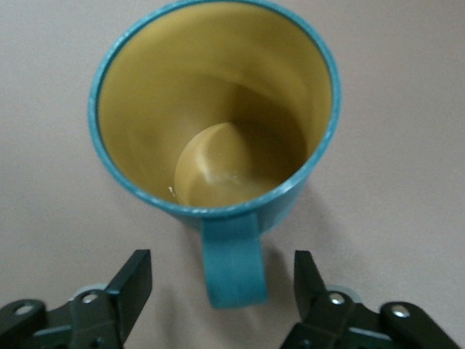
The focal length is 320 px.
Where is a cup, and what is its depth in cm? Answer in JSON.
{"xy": [214, 109], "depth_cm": 18.6}
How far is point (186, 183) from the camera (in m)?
0.192
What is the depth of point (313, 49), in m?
0.110
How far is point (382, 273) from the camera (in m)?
0.168
